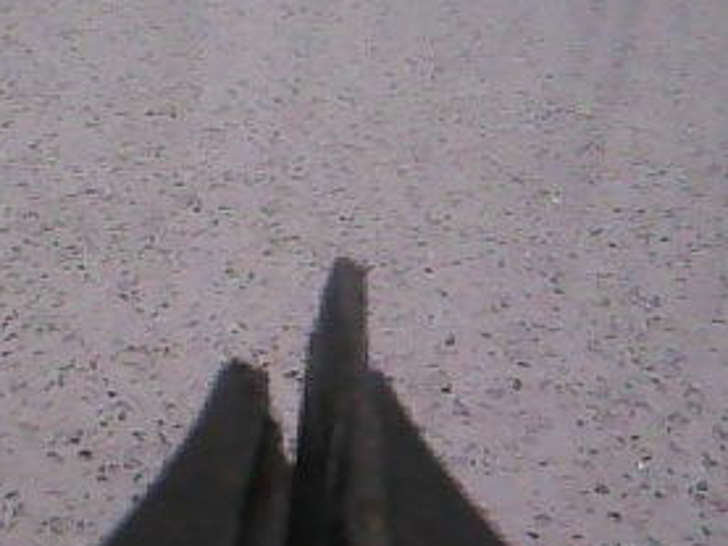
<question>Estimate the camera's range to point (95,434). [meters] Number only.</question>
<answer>0.253</answer>
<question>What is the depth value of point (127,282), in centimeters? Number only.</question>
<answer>30.4</answer>
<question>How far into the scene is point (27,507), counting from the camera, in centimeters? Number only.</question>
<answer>23.3</answer>
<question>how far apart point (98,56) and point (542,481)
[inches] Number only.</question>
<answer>9.6</answer>
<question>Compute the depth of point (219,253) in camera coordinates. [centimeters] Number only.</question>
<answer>32.2</answer>
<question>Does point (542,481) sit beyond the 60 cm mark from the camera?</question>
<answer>No</answer>
